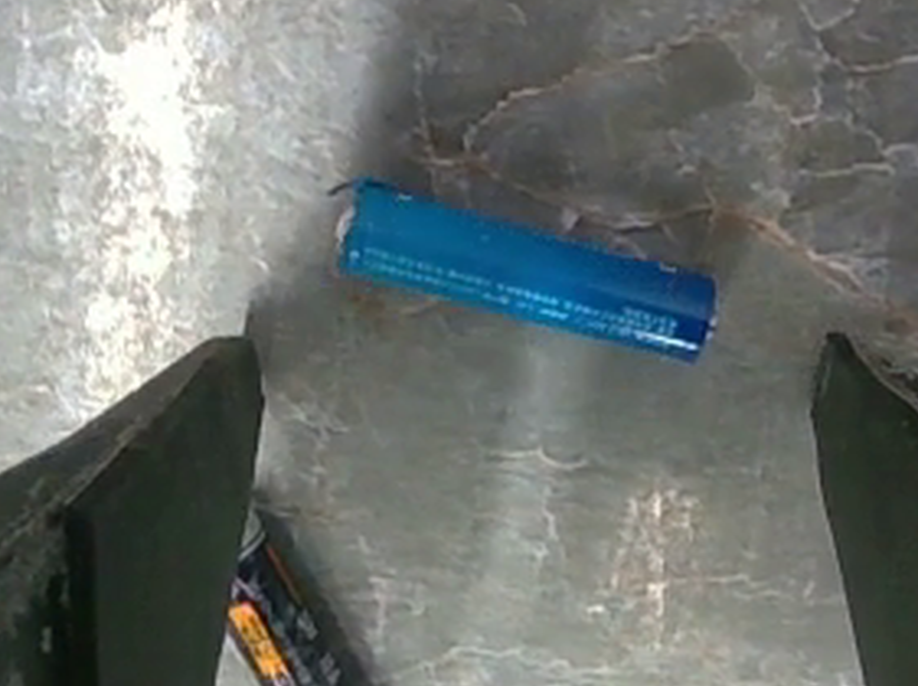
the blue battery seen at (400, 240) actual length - 0.043 m
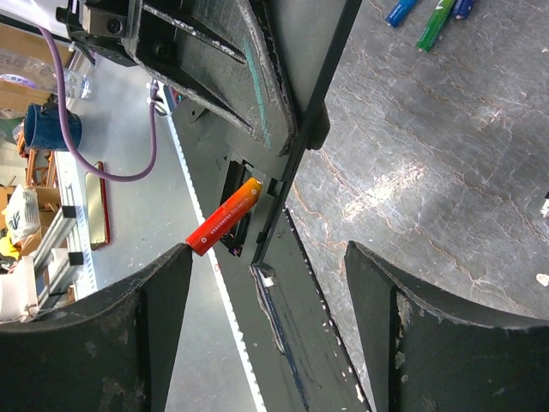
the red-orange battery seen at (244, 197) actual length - 0.041 m
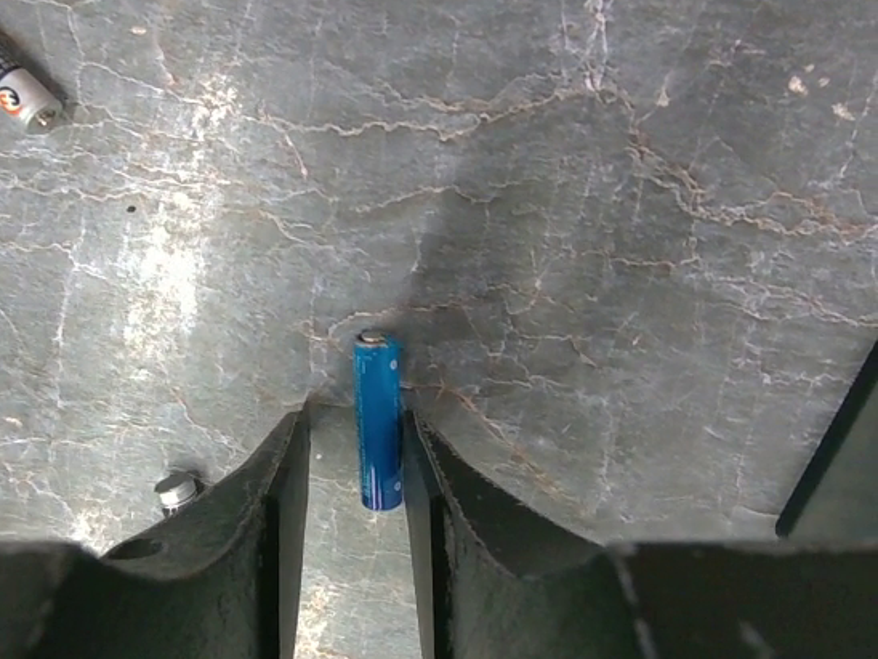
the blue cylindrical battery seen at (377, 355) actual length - 0.044 m
